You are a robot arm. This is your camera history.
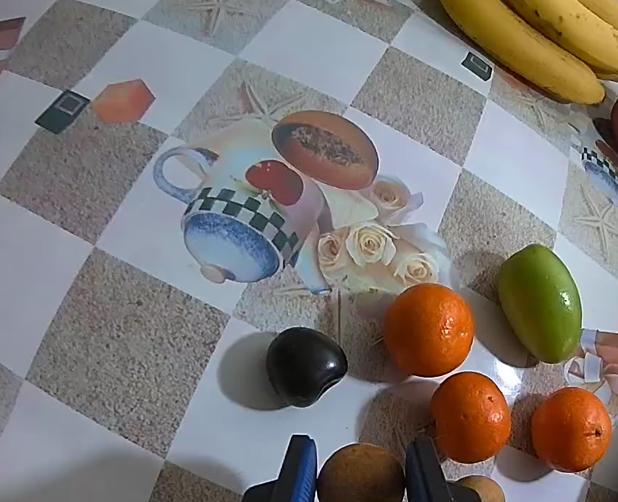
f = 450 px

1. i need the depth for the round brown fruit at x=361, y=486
0.108 metres or so.
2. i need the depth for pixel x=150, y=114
0.198 metres, roughly.
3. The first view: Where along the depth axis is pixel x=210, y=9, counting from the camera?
0.229 metres from the camera.
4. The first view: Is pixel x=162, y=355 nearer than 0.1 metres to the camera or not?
nope
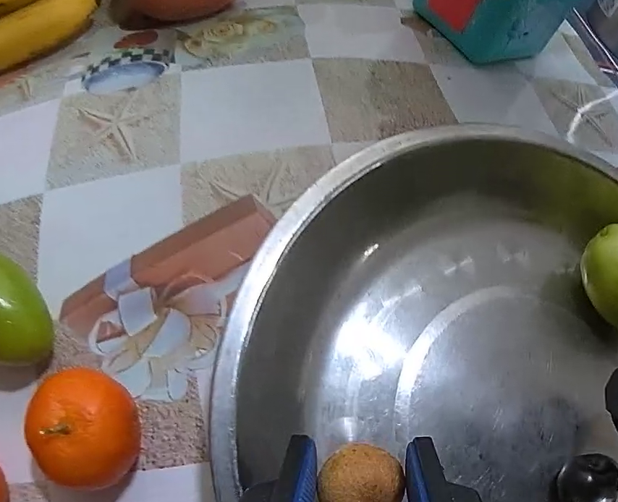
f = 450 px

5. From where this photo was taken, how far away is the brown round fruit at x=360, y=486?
Somewhere near 0.105 metres.
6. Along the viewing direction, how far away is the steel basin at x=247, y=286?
I'd say 0.130 metres.
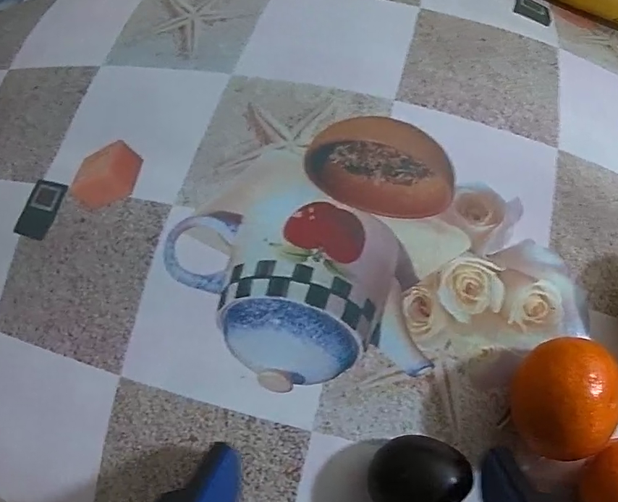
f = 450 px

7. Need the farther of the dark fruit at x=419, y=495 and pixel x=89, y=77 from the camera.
Pixel x=89, y=77 is farther.
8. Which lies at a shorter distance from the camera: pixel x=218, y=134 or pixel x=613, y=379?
Pixel x=613, y=379 is nearer the lens.
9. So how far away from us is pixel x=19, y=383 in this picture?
It's about 0.134 metres away.
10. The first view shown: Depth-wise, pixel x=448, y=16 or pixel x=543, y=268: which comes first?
The closer one is pixel x=543, y=268.
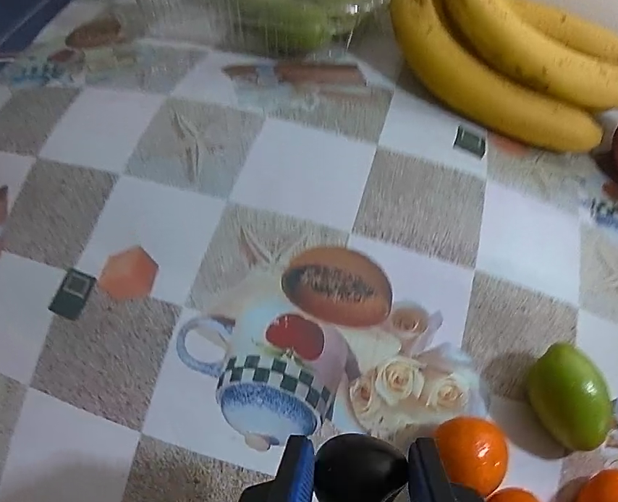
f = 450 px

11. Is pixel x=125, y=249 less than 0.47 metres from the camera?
yep
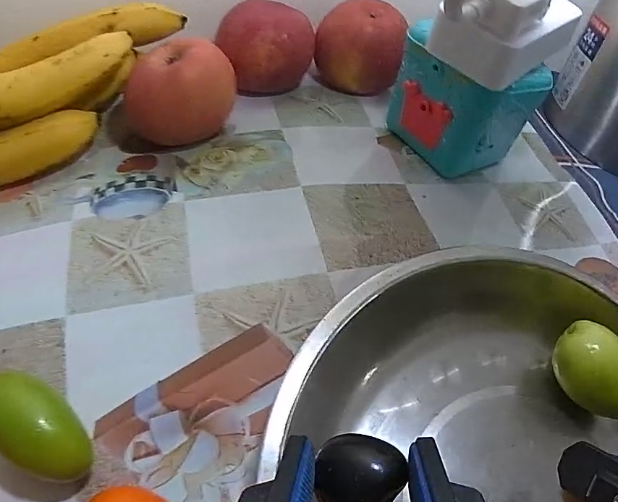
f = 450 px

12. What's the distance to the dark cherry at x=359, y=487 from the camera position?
About 0.107 metres from the camera.
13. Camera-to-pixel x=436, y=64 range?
Its depth is about 0.235 metres.
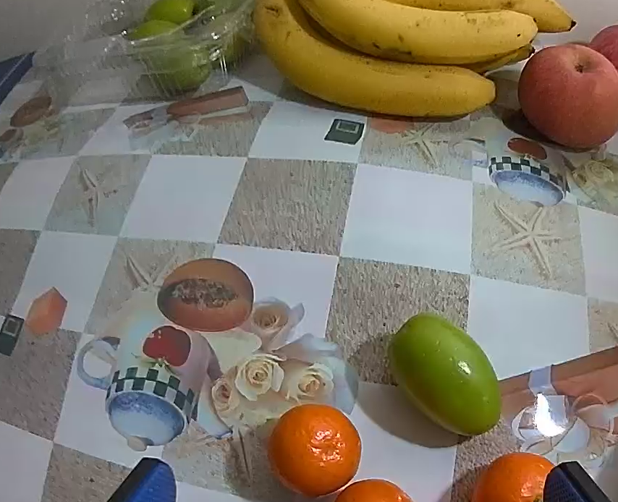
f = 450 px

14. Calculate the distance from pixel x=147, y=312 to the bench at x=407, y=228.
That's roughly 0.141 metres.
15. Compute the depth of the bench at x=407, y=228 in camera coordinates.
The depth is 0.227 metres.
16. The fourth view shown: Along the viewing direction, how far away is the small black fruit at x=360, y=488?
Estimated at 0.107 metres.
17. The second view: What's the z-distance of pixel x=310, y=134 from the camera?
Around 0.196 metres.
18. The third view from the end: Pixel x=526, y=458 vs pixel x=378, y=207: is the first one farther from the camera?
nope
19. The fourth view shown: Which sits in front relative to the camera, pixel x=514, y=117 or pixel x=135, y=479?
Closer: pixel x=135, y=479
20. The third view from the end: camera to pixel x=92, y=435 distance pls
Roughly 0.170 metres.
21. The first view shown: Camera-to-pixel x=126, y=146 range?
It's 0.189 metres away.
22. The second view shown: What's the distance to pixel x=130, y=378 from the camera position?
Roughly 0.146 metres.
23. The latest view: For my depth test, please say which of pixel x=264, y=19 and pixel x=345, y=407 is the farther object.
Pixel x=264, y=19 is the farther one.
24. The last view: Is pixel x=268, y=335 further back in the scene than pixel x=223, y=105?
nope
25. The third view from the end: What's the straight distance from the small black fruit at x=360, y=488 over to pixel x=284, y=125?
That's roughly 0.204 metres.
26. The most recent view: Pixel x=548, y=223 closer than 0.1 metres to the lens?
nope
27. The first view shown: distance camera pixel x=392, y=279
0.190 metres, roughly.
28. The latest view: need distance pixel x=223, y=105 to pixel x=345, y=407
Straight line: 0.221 metres.
